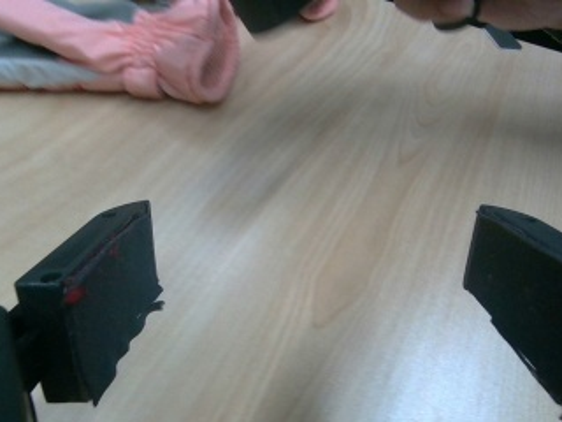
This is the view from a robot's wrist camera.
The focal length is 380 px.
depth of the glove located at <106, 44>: 24.0 centimetres
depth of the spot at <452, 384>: 16.1 centimetres
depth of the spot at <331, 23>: 36.6 centimetres
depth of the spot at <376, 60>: 32.9 centimetres
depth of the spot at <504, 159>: 25.8 centimetres
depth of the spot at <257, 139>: 25.0 centimetres
